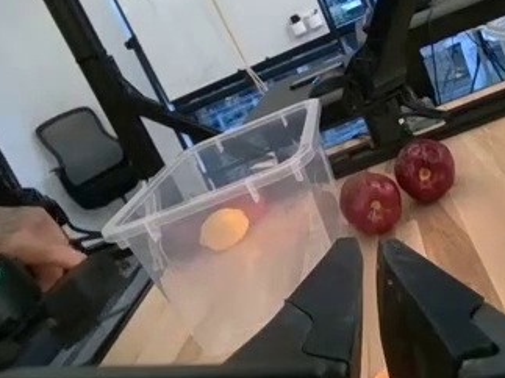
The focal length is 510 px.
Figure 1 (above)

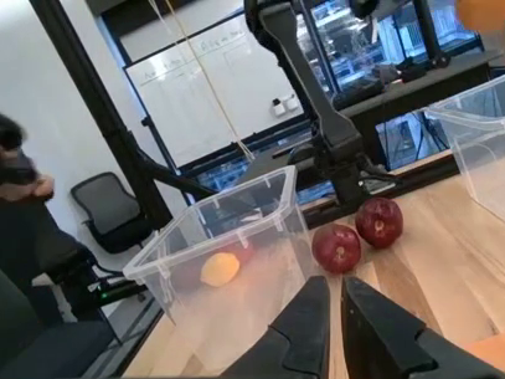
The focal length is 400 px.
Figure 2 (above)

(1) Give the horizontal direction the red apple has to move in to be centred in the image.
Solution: left
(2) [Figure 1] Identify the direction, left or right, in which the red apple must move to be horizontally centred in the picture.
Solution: left
